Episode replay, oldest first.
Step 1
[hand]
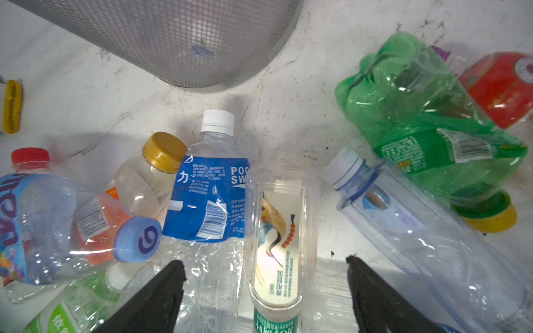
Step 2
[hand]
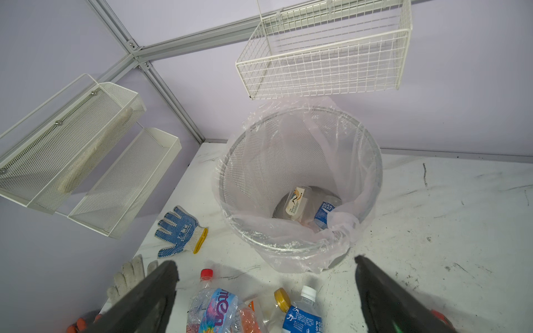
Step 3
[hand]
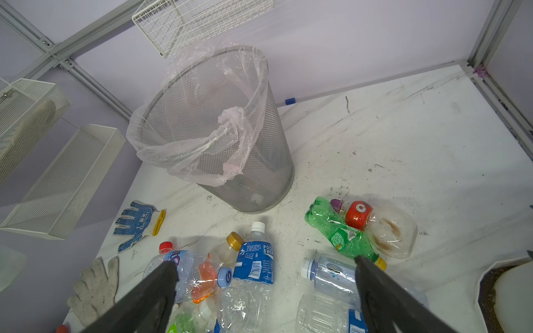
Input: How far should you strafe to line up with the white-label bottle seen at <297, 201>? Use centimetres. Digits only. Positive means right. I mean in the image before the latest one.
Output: 9.2
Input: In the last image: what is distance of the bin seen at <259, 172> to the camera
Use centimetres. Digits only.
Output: 35.4
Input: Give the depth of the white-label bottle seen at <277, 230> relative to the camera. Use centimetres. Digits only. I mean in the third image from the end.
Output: 13.0
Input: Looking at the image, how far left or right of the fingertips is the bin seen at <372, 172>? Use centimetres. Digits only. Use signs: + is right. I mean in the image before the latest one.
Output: 15.7
